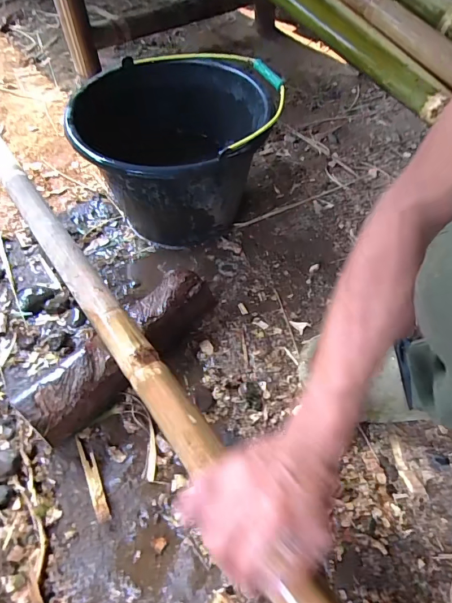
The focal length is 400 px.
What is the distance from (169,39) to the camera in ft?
3.31

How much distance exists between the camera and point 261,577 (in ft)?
1.01

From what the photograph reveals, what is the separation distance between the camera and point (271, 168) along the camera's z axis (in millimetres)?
748

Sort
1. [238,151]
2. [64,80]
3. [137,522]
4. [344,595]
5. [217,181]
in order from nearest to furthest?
[344,595] < [137,522] < [238,151] < [217,181] < [64,80]

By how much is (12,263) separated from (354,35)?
64.2 centimetres

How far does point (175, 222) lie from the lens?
1.918 feet

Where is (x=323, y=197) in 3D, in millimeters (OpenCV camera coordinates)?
(180, -192, 717)

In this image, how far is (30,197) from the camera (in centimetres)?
58.5

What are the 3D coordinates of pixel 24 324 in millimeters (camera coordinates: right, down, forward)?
(-279, 30, 556)

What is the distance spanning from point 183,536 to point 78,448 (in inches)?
5.99

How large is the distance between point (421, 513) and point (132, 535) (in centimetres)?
31.0

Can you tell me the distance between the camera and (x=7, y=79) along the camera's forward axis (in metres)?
0.90

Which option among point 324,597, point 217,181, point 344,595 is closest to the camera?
point 324,597

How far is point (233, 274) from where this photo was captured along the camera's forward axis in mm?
624

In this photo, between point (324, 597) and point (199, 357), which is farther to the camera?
point (199, 357)

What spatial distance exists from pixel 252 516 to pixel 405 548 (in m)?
0.21

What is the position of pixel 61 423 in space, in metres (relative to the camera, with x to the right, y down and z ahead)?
(-0.178, 0.131, 0.437)

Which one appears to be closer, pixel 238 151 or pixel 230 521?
pixel 230 521

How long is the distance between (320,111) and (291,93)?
94 millimetres

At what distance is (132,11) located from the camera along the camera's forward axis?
45.33 inches

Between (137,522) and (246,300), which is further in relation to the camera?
(246,300)

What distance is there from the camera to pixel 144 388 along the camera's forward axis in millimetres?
420

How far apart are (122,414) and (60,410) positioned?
7.9cm
